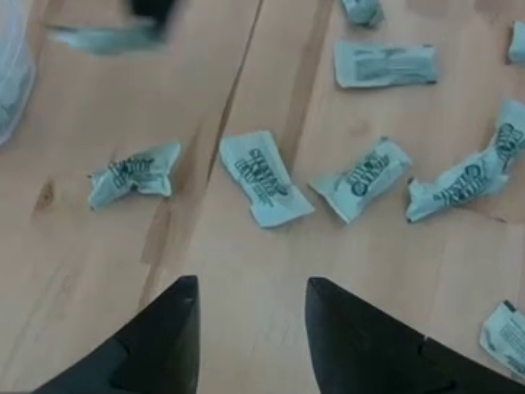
> How far must you still advance to be level with the pale green Stevia sachet seen at [351, 188]? I need it in centimetres. Roughly is fine. Just the number.
14
> how much do we shift the wrist sideways to center the fingers on the pale green Stevia sachet seen at [351, 188]
I need it in centimetres. Roughly is fine. Just the number. Count right as positive.
6
